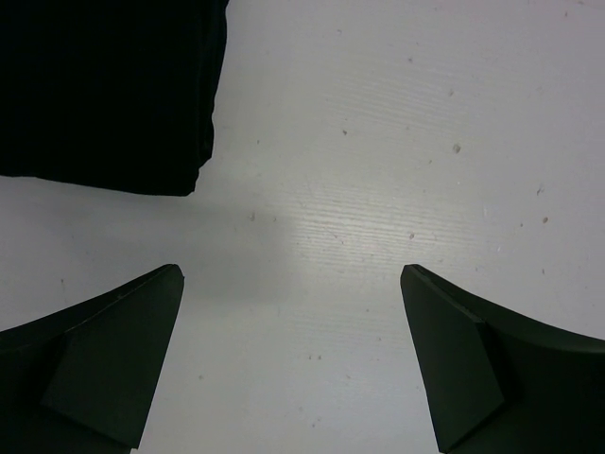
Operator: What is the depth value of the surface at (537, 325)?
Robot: 0.084 m.
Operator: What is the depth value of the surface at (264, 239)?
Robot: 0.284 m.
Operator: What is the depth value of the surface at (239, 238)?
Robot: 0.281 m.
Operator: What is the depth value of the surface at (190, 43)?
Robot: 0.243 m.
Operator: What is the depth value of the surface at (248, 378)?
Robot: 0.291 m.
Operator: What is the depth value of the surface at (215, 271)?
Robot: 0.280 m.
